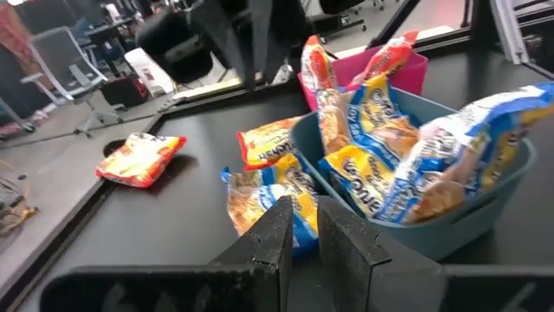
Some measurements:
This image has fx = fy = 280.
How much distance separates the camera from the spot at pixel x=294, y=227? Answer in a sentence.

The z-distance from the camera to the spot at pixel x=294, y=227 is 27.4 cm.

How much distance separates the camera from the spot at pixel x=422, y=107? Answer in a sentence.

The z-distance from the camera to the spot at pixel x=422, y=107 is 30.2 cm.

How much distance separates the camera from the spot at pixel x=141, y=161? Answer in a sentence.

The z-distance from the camera to the spot at pixel x=141, y=161 is 48.6 cm.

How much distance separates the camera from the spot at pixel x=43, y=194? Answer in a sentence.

The z-distance from the camera to the spot at pixel x=43, y=194 is 252.7 cm.

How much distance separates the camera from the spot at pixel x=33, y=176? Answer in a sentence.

The z-distance from the camera to the spot at pixel x=33, y=176 is 295.3 cm.

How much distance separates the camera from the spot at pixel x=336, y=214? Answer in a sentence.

The z-distance from the camera to the spot at pixel x=336, y=214 is 8.6 cm.

